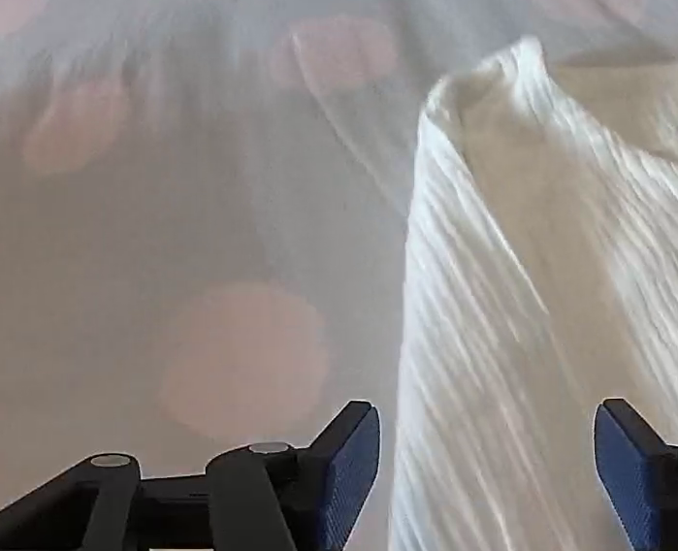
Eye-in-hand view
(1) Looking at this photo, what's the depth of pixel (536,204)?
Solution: 29.4 cm.
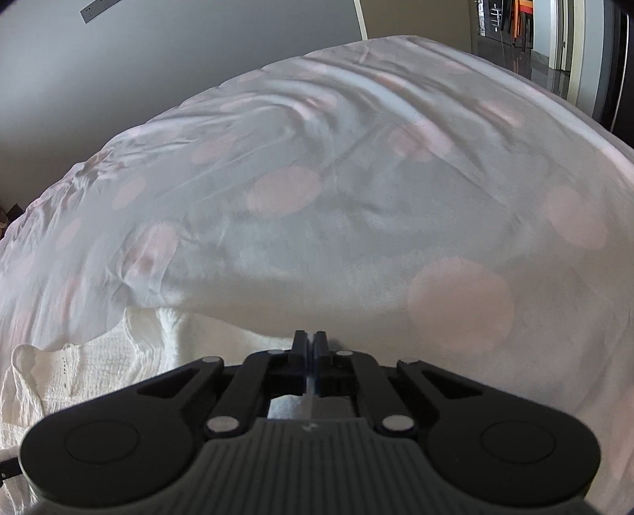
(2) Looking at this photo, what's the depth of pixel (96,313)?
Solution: 24.5 cm.
